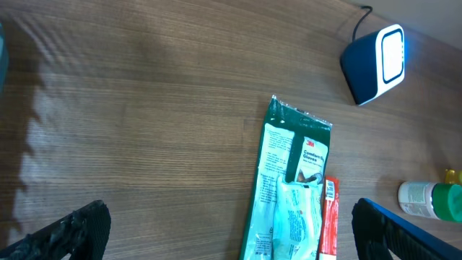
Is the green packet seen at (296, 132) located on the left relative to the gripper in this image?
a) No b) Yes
a
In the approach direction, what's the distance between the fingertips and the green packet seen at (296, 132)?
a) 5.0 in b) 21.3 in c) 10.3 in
c
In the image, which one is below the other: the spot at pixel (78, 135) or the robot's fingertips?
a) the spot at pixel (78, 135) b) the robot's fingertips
b
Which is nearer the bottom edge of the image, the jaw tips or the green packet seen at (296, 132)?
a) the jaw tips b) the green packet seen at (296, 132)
a
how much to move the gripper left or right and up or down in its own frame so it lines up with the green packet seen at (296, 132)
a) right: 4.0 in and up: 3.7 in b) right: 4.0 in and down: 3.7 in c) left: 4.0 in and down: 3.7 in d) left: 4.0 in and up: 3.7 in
b
